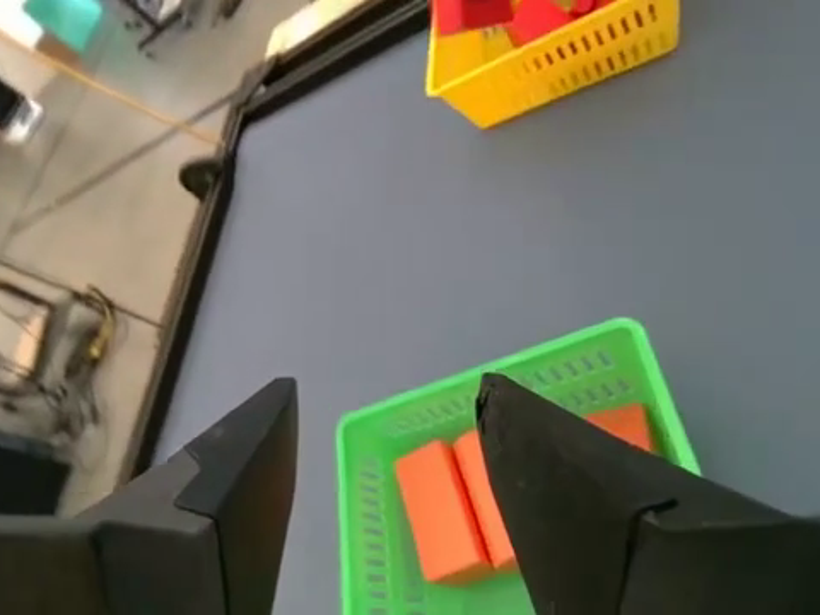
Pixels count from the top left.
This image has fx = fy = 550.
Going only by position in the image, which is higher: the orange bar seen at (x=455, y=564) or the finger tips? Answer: the finger tips
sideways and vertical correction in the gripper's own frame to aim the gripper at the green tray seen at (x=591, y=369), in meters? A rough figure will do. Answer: right: 0.10 and down: 0.05
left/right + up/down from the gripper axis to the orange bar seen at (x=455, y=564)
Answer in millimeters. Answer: right: 42 and down: 130
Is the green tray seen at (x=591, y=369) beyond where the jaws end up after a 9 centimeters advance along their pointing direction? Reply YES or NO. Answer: YES
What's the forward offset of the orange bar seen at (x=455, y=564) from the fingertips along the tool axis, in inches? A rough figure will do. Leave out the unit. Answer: 4
